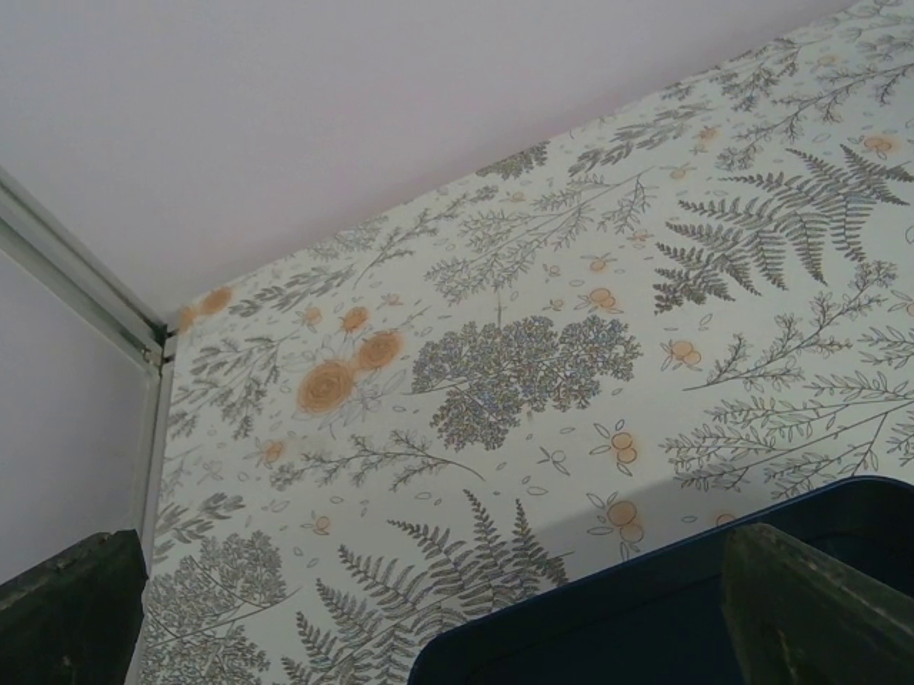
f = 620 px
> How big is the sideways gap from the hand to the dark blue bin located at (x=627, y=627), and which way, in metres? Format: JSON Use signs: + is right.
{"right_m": 0.081}
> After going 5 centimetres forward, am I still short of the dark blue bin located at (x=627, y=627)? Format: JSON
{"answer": true}
